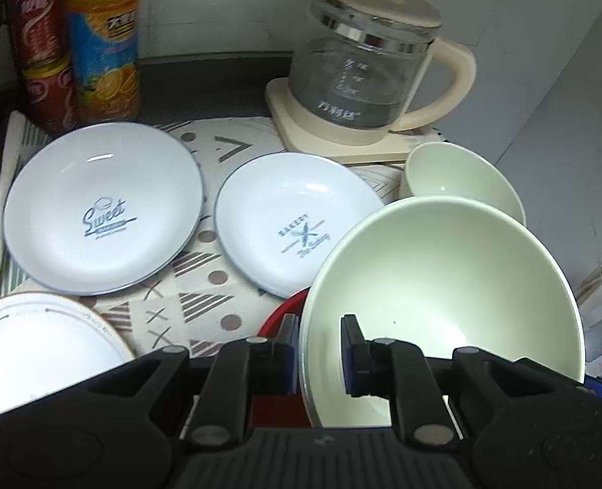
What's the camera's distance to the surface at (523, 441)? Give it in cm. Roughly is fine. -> 5 centimetres
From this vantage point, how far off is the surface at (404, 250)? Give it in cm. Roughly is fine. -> 19 centimetres
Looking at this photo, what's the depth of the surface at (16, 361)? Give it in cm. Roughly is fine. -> 23 centimetres
